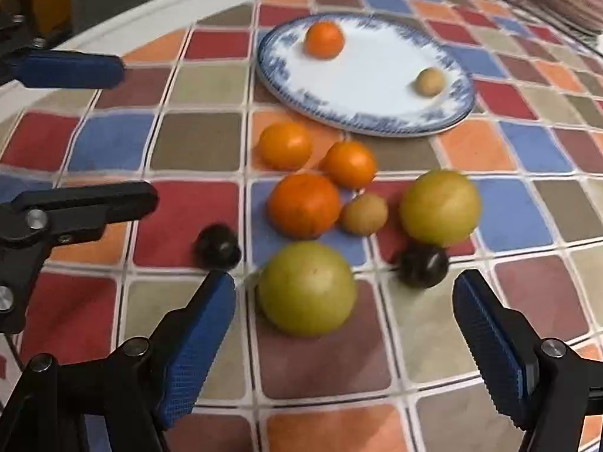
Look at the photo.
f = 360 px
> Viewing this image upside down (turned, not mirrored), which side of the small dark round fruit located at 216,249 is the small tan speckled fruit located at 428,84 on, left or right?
left
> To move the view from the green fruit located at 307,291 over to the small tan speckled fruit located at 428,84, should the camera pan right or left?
right
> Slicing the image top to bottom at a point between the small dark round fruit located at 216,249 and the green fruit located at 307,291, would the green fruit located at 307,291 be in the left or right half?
right
